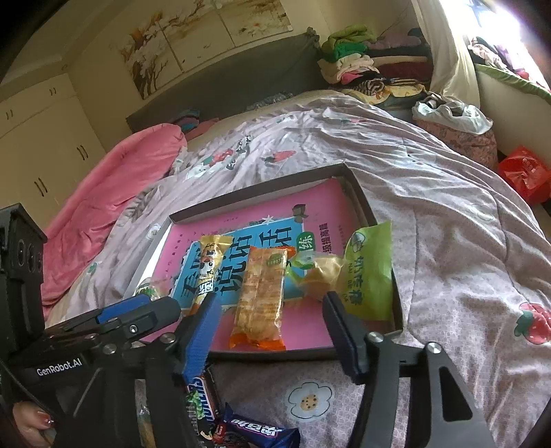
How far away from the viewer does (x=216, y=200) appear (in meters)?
0.32

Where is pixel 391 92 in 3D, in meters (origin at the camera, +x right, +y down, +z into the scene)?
(0.792, -0.996, 0.992)

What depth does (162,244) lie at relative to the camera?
1.046ft

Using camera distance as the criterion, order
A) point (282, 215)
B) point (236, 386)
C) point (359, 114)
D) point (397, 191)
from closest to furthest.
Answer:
point (236, 386) → point (397, 191) → point (282, 215) → point (359, 114)

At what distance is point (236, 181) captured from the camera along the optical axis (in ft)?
1.41

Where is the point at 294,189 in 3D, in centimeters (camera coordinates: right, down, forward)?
(3.0, -7.4, 29.1)

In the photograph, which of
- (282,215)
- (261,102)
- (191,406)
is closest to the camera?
(191,406)

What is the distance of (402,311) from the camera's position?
0.356 ft

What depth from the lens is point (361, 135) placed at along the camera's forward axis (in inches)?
14.95

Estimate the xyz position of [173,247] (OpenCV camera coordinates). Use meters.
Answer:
(-0.159, 0.010, 0.312)

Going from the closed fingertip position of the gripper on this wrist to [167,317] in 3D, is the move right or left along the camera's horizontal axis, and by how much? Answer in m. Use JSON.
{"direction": "left", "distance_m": 0.071}

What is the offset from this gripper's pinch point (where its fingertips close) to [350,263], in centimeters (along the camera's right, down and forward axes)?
(5.7, -2.0, 2.3)

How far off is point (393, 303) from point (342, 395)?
0.07 meters

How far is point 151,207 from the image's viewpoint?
0.49m

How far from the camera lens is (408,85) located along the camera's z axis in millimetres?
942

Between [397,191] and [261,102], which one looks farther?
[261,102]

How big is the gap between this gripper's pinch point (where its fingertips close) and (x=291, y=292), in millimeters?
60

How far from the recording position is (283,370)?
0.458ft

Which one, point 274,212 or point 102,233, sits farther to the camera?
point 102,233

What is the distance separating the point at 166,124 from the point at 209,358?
3.839 ft

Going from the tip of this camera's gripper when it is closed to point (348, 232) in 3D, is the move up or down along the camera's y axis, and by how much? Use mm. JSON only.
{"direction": "up", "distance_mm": 46}

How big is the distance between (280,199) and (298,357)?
0.22 m

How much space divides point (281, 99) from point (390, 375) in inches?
72.87

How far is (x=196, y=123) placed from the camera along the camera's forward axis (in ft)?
5.47

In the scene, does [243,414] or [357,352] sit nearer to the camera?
[357,352]

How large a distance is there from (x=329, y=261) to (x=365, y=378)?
0.10m

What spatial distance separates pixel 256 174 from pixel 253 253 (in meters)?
0.27
